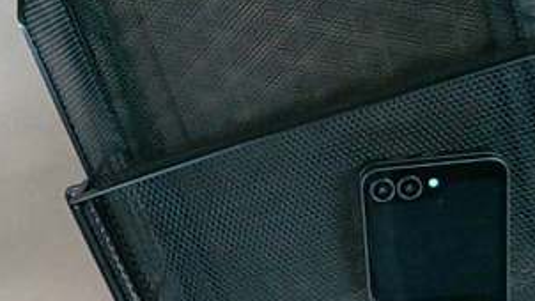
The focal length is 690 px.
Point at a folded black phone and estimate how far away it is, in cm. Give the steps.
Position in the image: (438, 234)
Endpoints: (366, 237), (509, 228)
Size in pixels = sqrt((509 - 366)^2 + (237 - 228)^2) = 143 px
Actual size: about 7.0 cm
Depth = focal length * actual size / size in pixels = 690 * 7.0 / 143 = 33.8 cm
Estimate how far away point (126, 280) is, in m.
0.363
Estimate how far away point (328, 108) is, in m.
0.318
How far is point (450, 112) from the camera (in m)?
0.356
